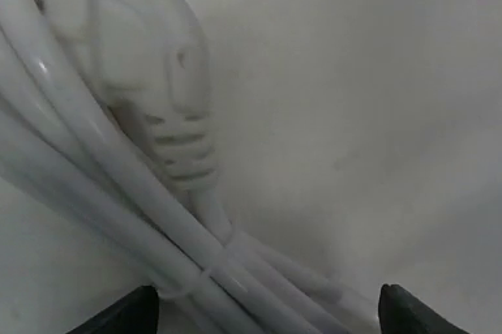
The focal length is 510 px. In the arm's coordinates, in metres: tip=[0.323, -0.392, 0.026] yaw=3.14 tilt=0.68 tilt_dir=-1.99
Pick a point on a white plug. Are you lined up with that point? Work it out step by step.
White plug: pixel (151, 59)
Going straight down, the gripper lands at: (269, 291)
Error right in the picture ≈ -0.031 m
Error up in the picture ≈ 0.063 m
Picture right, in the arm's axes = (cos(yaw), sin(yaw)) = (cos(3.14), sin(3.14)) = (-1.000, 0.002)
Picture up, in the arm's axes = (-sin(yaw), cos(yaw)) = (-0.002, -1.000)
Move = error right × picture right + error up × picture up = -0.031 × (-1.000, 0.002) + 0.063 × (-0.002, -1.000) = (0.031, -0.063) m
Goal = tip + move = (0.323, -0.392) + (0.031, -0.063) = (0.354, -0.455) m
Distance to move = √(0.031² + (-0.063)²) = 0.070 m
Lined up (within 0.02 m)? 0.070 ≥ 0.02, so no
